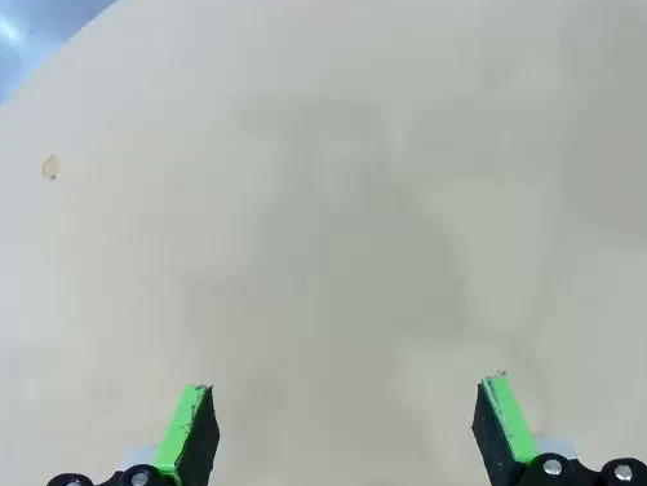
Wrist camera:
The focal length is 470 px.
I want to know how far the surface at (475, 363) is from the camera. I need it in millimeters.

235 millimeters or so.

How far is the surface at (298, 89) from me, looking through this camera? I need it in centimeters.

Close to 27.6 centimeters.

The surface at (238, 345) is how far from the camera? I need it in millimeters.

Roughly 257 millimeters.

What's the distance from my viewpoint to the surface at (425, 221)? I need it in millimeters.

I'd say 252 millimeters.

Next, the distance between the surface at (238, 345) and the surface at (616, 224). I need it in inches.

Just about 9.0 inches.

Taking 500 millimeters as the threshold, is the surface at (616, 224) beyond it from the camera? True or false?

false

